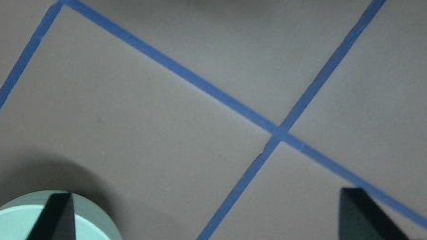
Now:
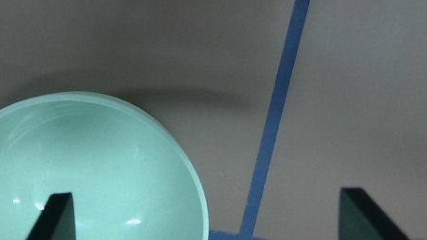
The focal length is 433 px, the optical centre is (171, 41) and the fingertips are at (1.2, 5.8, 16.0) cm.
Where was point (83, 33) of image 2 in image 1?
[94, 143]
